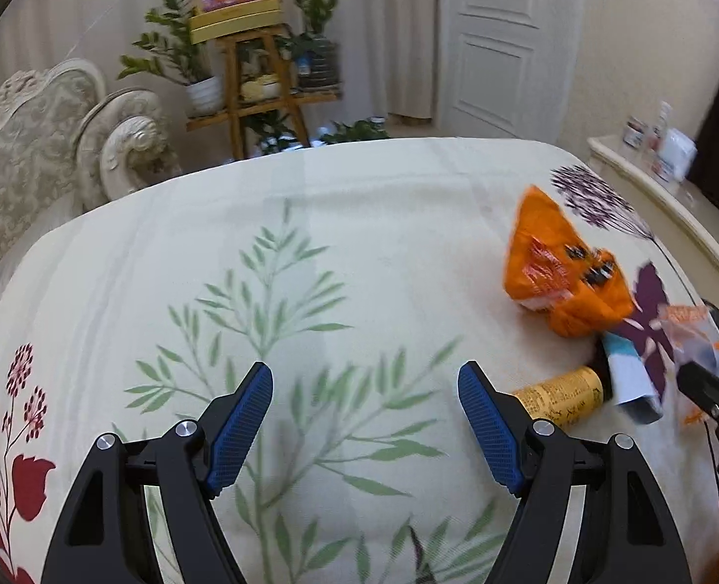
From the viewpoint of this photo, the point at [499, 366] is 5.1 in away.
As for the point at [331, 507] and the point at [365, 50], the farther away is the point at [365, 50].
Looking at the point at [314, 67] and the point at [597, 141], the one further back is the point at [314, 67].
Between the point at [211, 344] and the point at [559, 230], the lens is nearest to the point at [559, 230].
